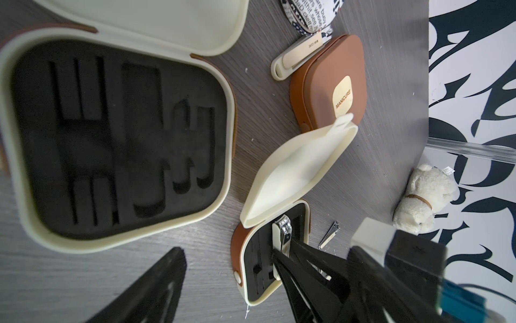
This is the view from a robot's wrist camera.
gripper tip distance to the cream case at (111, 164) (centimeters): 9.8
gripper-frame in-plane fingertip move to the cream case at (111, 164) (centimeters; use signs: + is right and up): [-8.6, 3.8]
